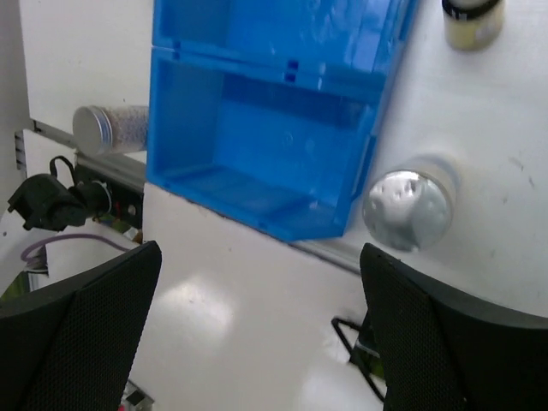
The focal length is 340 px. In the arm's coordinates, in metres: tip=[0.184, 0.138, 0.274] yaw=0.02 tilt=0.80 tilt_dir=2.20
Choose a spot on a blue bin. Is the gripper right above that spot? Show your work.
Blue bin: pixel (271, 151)
Where the gripper would land: (392, 174)
Gap right in the picture: about -0.155 m
Gap up in the picture: about 0.017 m
Picture right, in the arm's axes = (cos(yaw), sin(yaw)) = (cos(0.02), sin(0.02)) = (1.000, 0.020)
Picture up, in the arm's axes = (-sin(yaw), cos(yaw)) = (-0.020, 1.000)
Move = gap right * picture right + gap up * picture up = -0.155 * (1.000, 0.020) + 0.017 * (-0.020, 1.000) = (-0.155, 0.014) m
Goal = tip + move = (0.184, 0.138) + (-0.155, 0.014) = (0.029, 0.152) m
Length of the move = sqrt((-0.155)^2 + 0.014^2) = 0.156 m
Lined up (within 0.02 m)? 0.156 >= 0.02, so no
